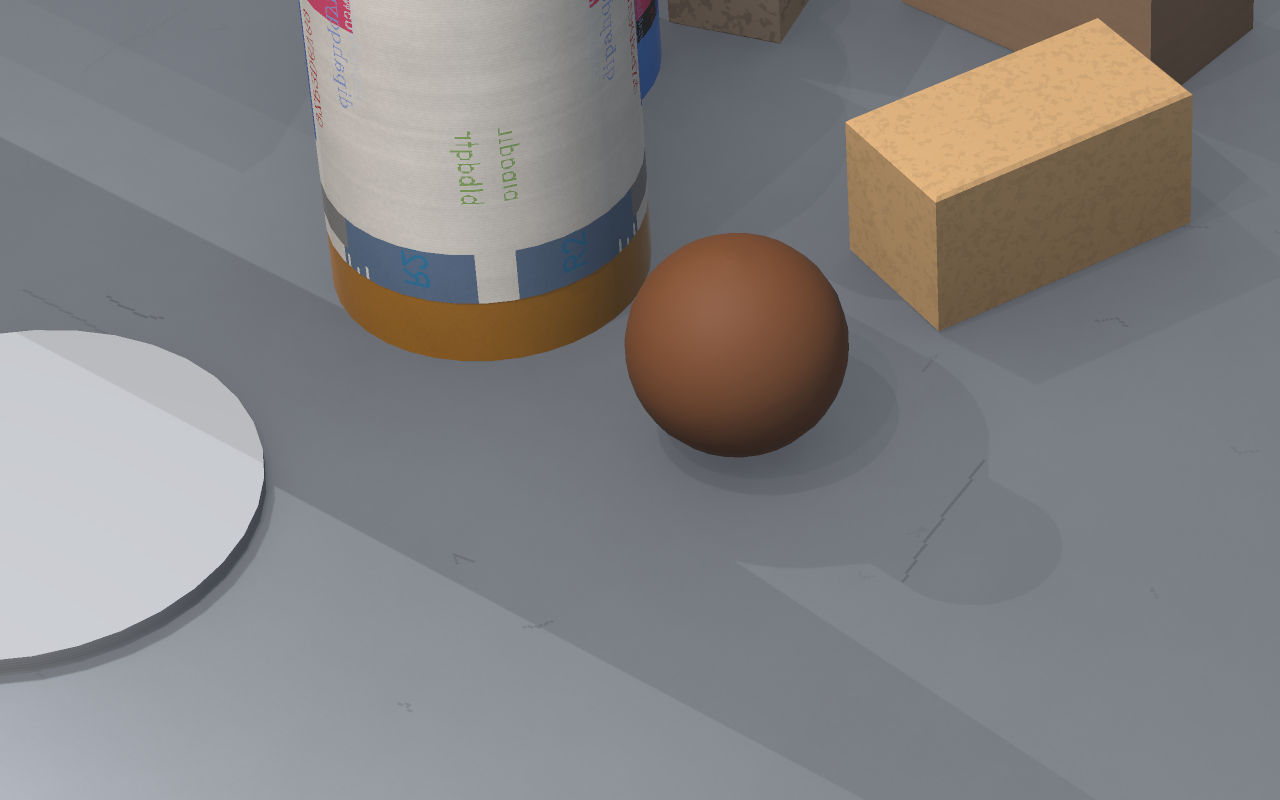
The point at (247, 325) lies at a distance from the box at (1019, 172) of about 16.2 cm.
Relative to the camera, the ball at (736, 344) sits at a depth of 94.3 cm.
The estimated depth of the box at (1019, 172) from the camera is 98.6 cm.
